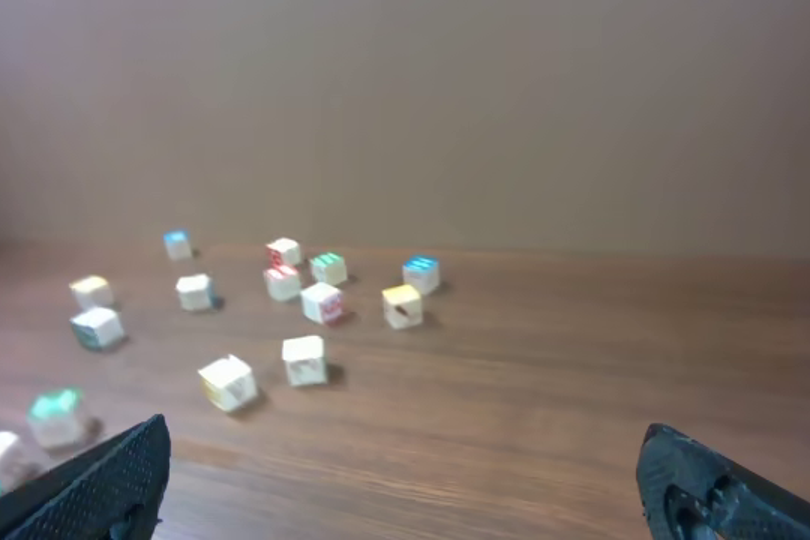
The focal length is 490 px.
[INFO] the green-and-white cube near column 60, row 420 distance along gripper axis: 21.2 centimeters
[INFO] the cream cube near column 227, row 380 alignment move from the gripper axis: 14.2 centimeters left / 16.9 centimeters down
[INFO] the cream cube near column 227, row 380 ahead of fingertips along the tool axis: 23.9 centimeters
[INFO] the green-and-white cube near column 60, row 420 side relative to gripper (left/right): left
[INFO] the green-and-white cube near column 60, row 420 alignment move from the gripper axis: 26.4 centimeters left / 18.7 centimeters down
